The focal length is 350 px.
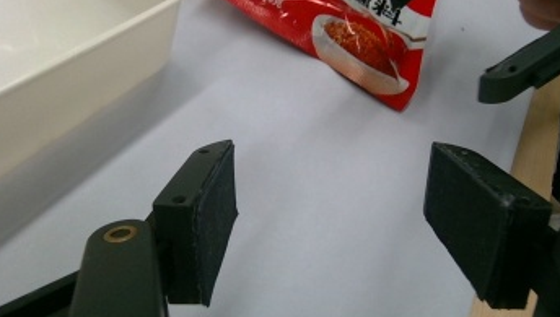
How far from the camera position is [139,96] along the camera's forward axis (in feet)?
0.601

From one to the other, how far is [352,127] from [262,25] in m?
0.092

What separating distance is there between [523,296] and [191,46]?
0.645 feet

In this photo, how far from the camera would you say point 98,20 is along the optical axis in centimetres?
19.8

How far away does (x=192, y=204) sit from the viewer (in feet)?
0.237

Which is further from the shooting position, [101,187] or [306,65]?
[306,65]

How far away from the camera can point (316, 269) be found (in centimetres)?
16.4

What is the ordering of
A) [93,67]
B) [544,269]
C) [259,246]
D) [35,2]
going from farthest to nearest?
[35,2] > [259,246] > [93,67] > [544,269]

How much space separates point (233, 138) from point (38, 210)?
0.089 metres

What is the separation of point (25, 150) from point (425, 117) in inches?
8.70

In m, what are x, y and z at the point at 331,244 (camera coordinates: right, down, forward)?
(0.025, 0.042, 0.172)

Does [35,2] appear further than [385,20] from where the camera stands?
No

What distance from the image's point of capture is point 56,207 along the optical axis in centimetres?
14.7

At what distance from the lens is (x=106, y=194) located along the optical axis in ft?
0.508

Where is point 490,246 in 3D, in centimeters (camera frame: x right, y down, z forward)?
(4.5, 1.9, 7.3)

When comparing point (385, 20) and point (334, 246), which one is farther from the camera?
point (385, 20)

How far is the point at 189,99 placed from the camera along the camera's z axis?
19.1 cm

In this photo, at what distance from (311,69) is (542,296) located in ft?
0.611

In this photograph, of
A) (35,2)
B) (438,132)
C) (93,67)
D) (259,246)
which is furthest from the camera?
(438,132)

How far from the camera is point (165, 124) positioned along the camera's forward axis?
0.180 metres

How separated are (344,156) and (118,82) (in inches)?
4.75

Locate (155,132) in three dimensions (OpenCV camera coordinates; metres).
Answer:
(-0.061, -0.013, 0.176)

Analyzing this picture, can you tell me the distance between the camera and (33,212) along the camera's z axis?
0.144 m
